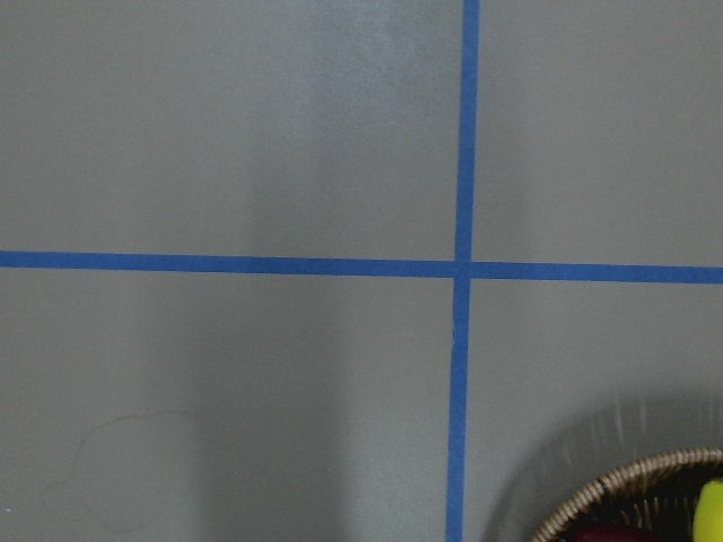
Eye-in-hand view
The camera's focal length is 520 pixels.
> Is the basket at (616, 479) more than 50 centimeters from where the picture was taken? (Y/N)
N
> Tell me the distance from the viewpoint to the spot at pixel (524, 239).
31.3 centimeters
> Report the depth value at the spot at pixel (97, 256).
31.8 centimeters
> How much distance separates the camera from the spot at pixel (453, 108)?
31.6 centimeters
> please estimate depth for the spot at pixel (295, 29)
31.9 centimeters
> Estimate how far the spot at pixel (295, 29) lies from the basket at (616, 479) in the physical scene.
31.0 centimeters
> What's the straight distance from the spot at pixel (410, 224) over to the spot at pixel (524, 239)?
6.9 centimeters
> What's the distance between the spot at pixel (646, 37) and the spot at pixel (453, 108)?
12.5 centimeters
